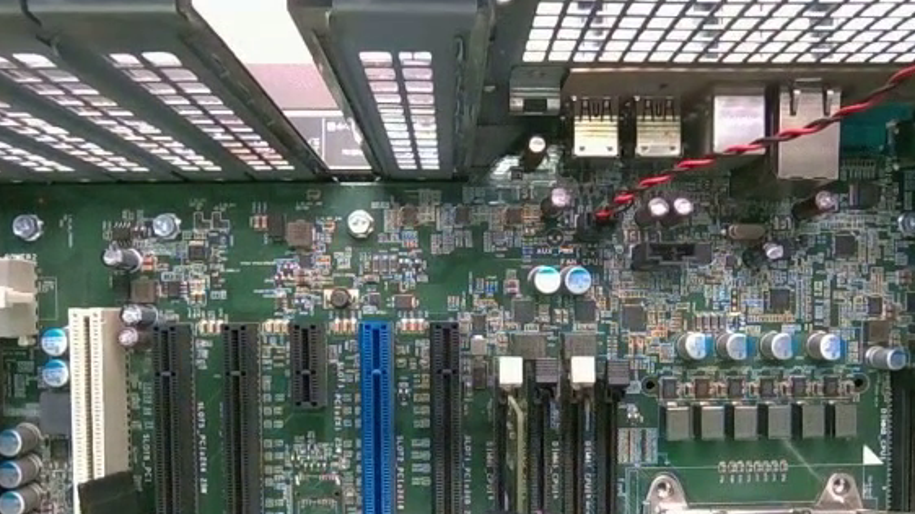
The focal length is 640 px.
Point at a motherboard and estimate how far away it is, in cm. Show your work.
Pixel: (329, 373)
Edge pixels: (14, 443), (890, 402)
Size in pixels = sqrt((890 - 14)**2 + (443 - 402)**2) = 877 px
Real size ~ 26.7 cm
Depth = focal length * real size / size in pixels = 640 * 26.7 / 877 = 19.5 cm
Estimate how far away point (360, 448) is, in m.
0.196
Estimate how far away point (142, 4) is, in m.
0.086
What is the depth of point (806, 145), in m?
0.168
